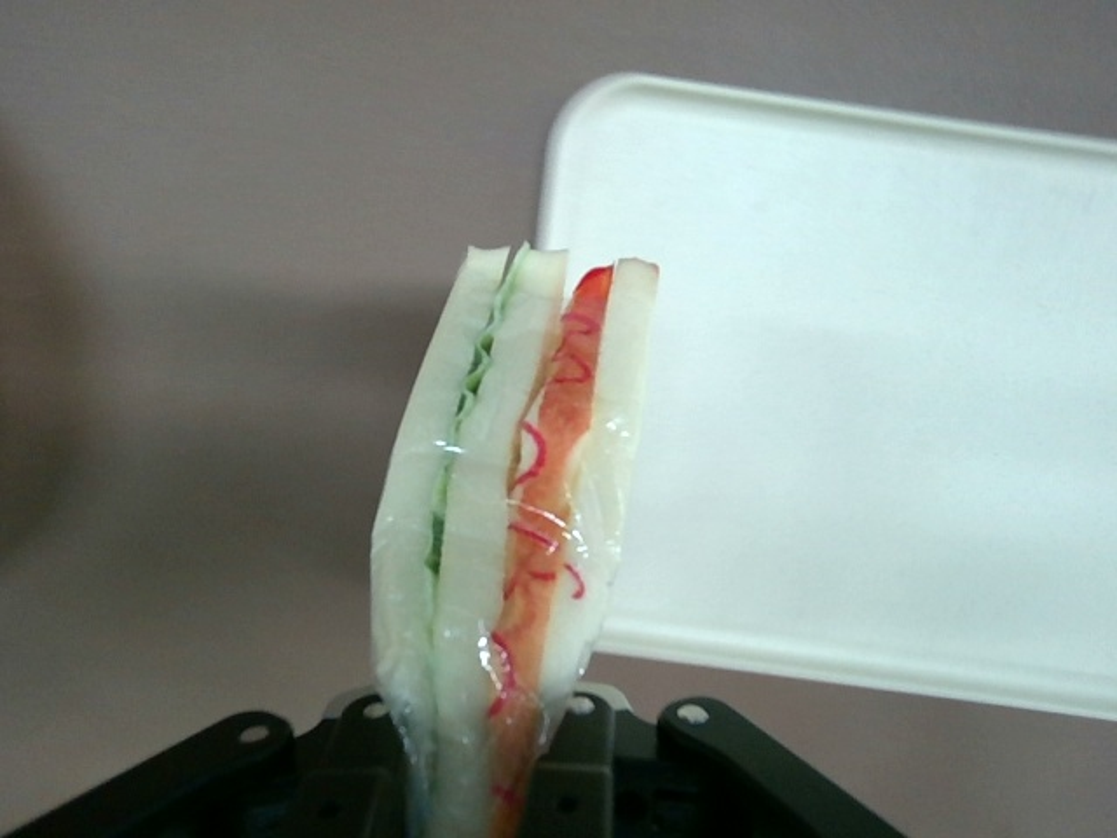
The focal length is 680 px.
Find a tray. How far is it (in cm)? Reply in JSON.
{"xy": [838, 386], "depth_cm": 31.2}
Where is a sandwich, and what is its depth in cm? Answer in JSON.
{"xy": [508, 543], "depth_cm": 11.1}
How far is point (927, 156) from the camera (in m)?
0.29
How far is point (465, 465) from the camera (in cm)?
11.8
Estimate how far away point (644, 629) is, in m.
0.35
